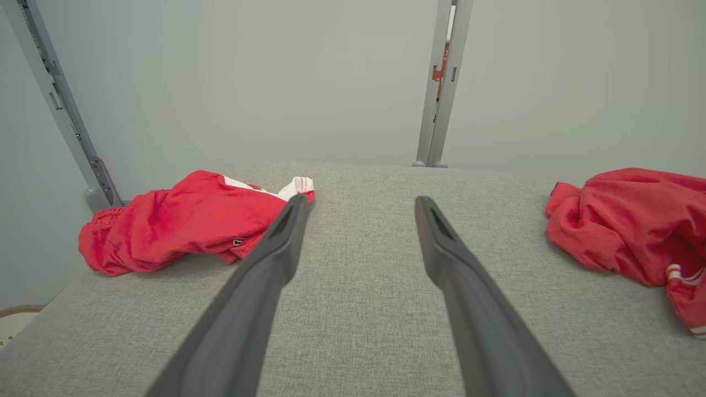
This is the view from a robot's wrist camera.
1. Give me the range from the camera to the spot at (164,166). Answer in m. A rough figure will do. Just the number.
0.82
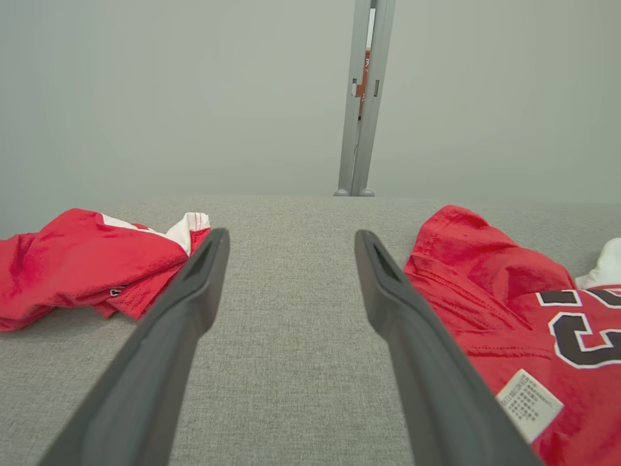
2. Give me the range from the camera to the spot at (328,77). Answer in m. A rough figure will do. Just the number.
0.68
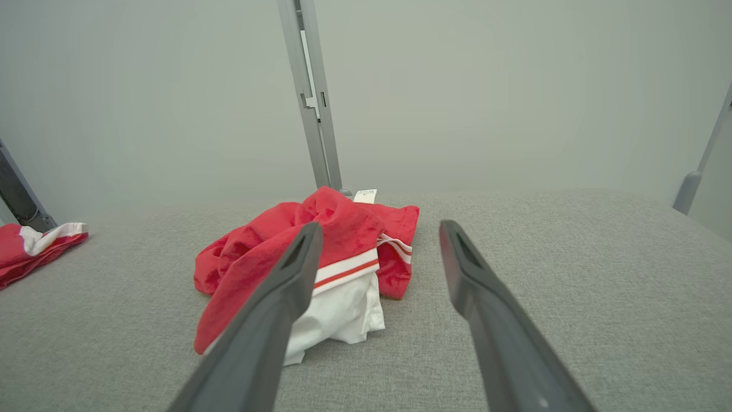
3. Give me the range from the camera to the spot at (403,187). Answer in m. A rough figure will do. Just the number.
0.82
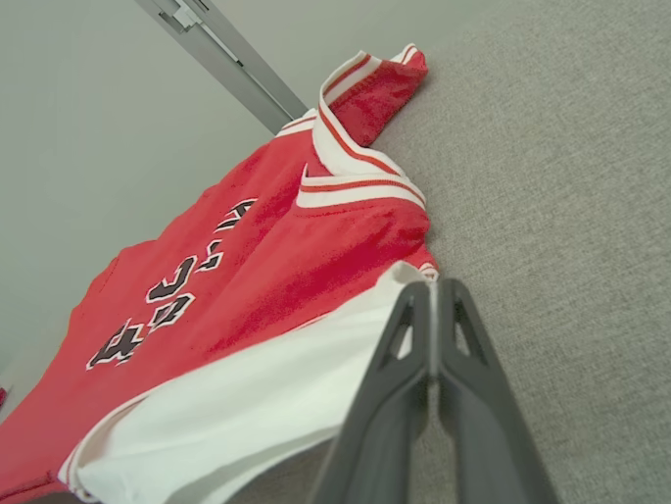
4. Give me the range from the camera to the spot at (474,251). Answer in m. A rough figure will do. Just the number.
0.21
